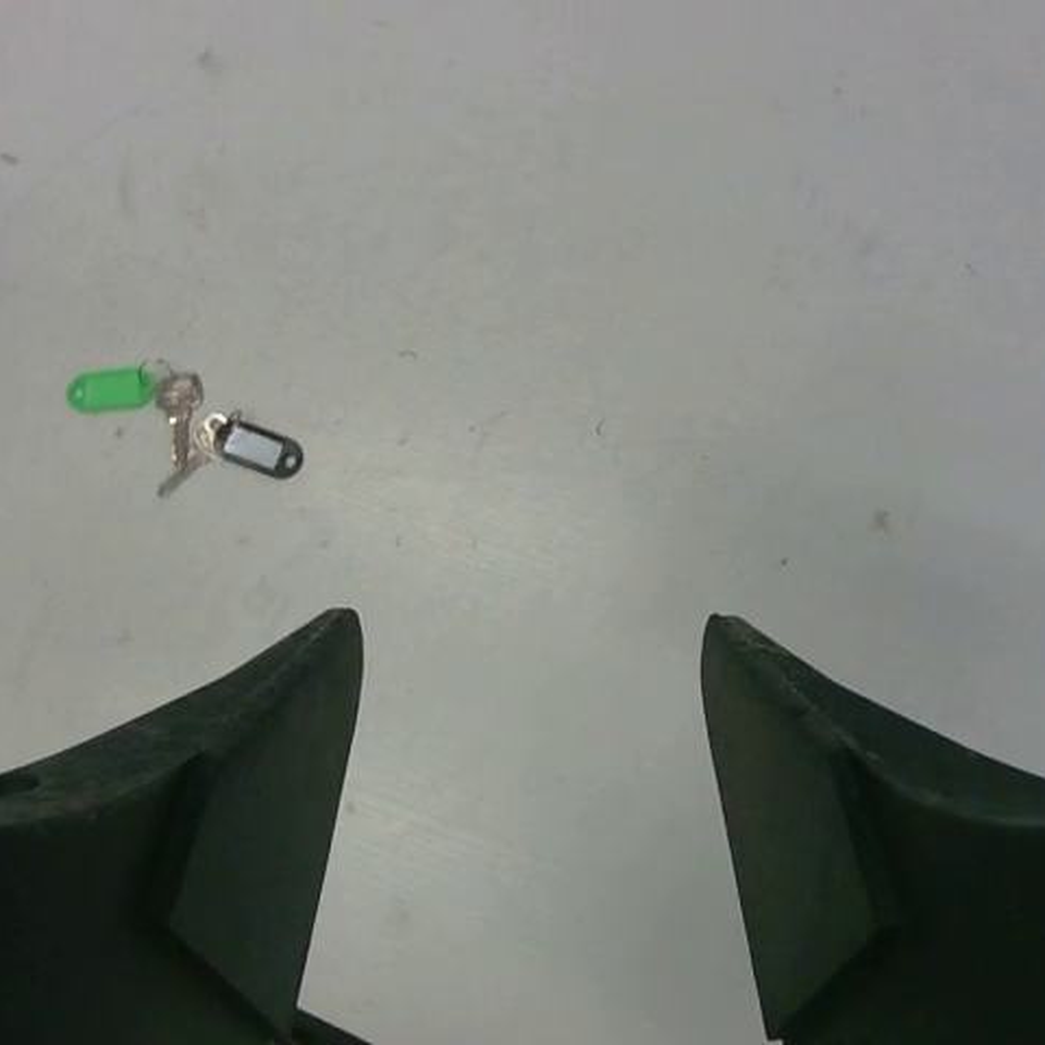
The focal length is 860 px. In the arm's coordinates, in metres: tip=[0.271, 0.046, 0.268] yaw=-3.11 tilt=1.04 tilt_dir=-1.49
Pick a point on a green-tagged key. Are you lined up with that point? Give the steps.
Green-tagged key: at (101, 390)
Going straight down, the gripper lands at: (586, 653)
Gap right in the image ≈ -0.261 m
Gap up in the image ≈ 0.139 m
Image right, in the arm's axes = (cos(yaw), sin(yaw)) = (cos(-3.11), sin(-3.11)) = (-1.000, -0.032)
Image up, in the arm's axes = (-sin(yaw), cos(yaw)) = (0.032, -1.000)
Move = gap right × image right + gap up × image up = -0.261 × (-1.000, -0.032) + 0.139 × (0.032, -1.000) = (0.265, -0.131) m
Goal = tip + move = (0.271, 0.046) + (0.265, -0.131) = (0.536, -0.085) m
Distance to move = √(0.265² + (-0.131)²) = 0.296 m
Lined up (within 0.02 m)? 0.296 ≥ 0.02, so no
